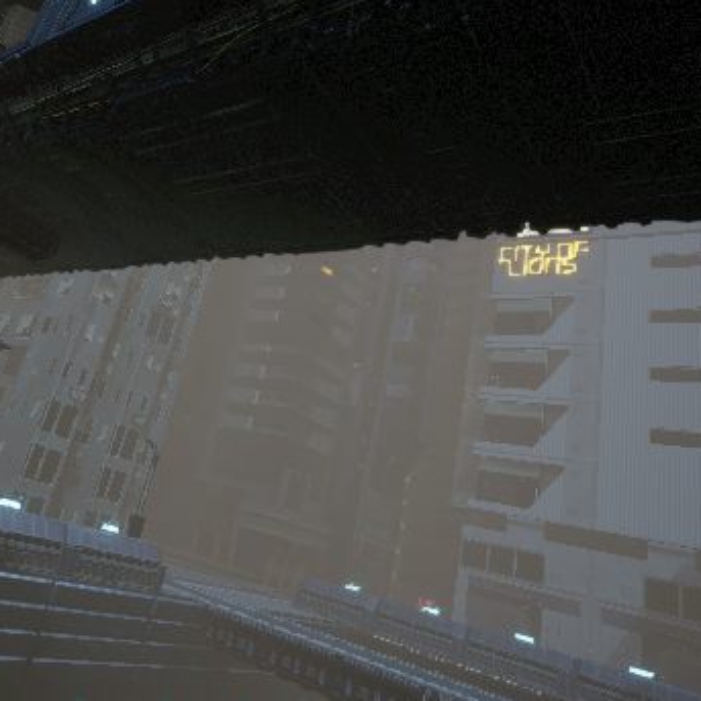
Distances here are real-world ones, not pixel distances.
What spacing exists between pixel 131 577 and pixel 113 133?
26916 mm

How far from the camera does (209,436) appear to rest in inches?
2725

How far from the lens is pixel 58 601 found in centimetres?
2717

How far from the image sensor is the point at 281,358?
68915mm

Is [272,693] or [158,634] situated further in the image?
[272,693]

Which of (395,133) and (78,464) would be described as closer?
(395,133)

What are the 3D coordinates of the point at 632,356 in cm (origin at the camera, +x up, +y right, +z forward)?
(-1, 2707, 6978)

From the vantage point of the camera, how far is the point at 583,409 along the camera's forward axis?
70.3 metres

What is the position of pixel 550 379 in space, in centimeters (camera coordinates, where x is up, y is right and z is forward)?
(-241, 2017, 7279)

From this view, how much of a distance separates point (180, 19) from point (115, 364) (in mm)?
43658

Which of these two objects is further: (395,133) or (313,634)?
(313,634)

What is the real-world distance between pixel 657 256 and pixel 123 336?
54760 millimetres

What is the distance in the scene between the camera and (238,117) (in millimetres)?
8021

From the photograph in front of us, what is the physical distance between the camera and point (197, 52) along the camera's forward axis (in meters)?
7.38

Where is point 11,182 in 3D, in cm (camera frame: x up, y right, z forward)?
(308, -629, 1106)

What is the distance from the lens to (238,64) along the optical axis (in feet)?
23.0

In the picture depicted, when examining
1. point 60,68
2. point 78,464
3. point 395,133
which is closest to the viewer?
point 395,133

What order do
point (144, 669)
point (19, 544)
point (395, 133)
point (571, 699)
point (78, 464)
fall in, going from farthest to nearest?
point (78, 464) → point (571, 699) → point (144, 669) → point (19, 544) → point (395, 133)

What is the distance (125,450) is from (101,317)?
10.0 metres

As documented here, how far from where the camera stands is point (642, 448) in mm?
66706

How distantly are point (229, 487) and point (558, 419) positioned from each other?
110 ft

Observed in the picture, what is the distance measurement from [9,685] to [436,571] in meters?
66.4

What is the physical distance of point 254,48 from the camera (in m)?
6.97
